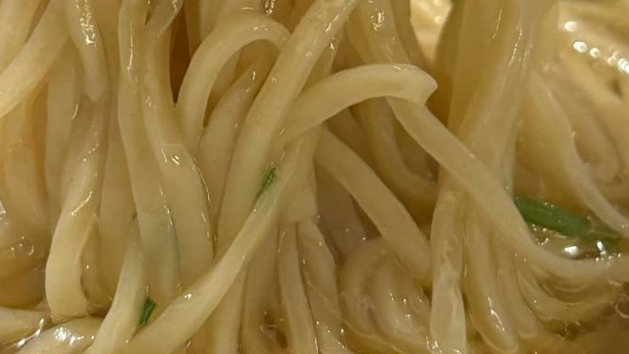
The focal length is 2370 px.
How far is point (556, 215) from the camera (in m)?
0.233
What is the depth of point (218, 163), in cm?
21.5
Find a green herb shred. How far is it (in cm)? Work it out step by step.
Pixel: (565, 222)
Edges: (515, 202), (617, 242)
Size in the image = √((617 − 515)² + (242 − 202)²) = 110 px
Real size ≈ 1.1 cm
Depth = focal length × real size ÷ size in the image = 2370 × 1.1 ÷ 110 = 23.7 cm
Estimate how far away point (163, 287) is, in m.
0.216
